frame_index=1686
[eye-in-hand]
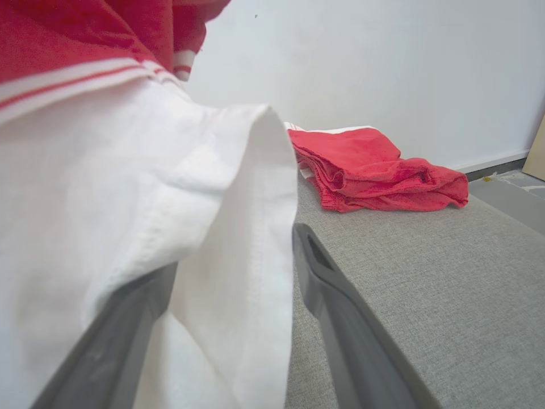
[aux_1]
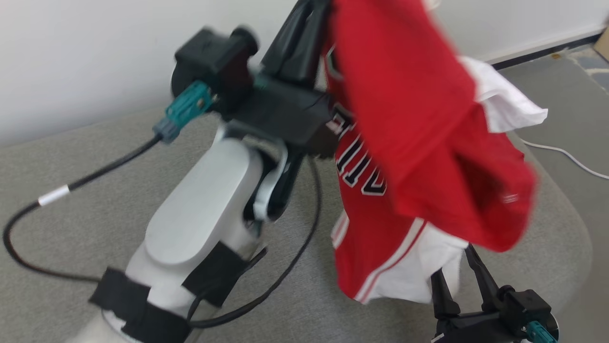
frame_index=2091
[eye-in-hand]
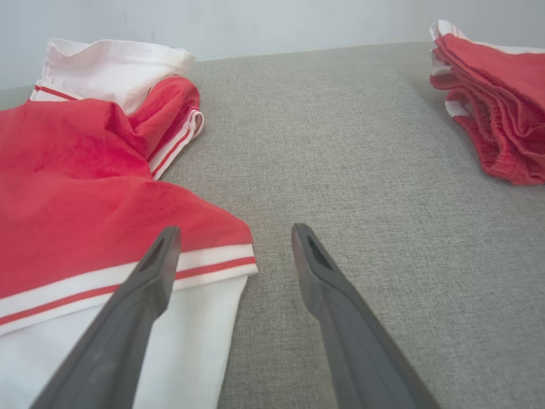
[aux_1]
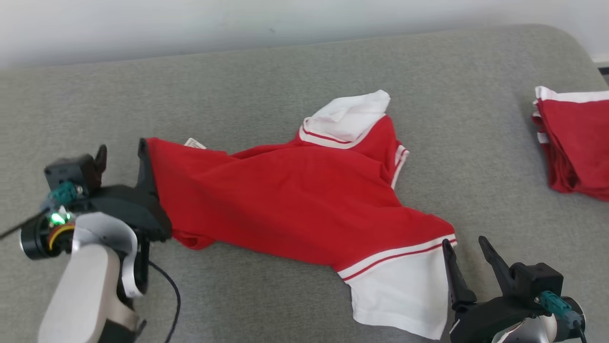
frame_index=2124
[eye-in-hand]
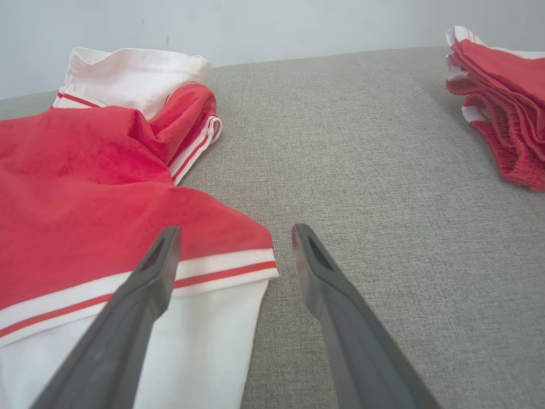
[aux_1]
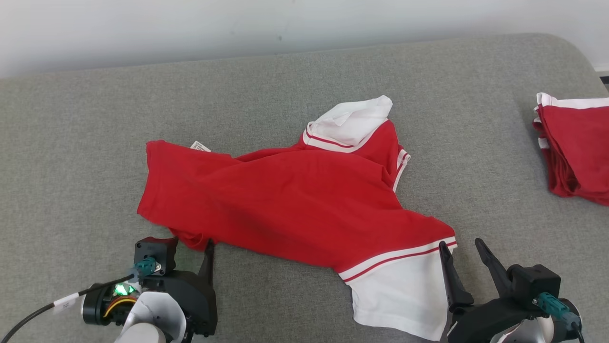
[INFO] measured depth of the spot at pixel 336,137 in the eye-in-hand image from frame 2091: 0.230 metres.
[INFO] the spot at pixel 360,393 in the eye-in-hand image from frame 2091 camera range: 0.059 metres.
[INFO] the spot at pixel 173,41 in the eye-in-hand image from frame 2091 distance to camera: 0.492 metres.
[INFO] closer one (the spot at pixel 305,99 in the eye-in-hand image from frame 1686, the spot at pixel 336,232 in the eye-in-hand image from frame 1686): The spot at pixel 336,232 in the eye-in-hand image from frame 1686.
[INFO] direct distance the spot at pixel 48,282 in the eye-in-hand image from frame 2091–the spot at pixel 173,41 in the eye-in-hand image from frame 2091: 0.495 metres.
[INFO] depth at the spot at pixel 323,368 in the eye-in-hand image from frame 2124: 0.129 metres.
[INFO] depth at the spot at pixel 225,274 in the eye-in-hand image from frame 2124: 0.143 metres.
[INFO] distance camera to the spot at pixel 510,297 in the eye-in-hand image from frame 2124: 0.152 metres.
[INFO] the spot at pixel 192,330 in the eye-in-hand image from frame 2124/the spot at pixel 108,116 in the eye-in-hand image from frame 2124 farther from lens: The spot at pixel 108,116 in the eye-in-hand image from frame 2124.
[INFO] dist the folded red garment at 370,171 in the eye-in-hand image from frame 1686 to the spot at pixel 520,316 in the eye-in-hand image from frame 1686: 0.154 metres.
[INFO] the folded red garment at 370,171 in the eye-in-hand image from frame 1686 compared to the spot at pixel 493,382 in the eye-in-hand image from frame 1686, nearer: The spot at pixel 493,382 in the eye-in-hand image from frame 1686.
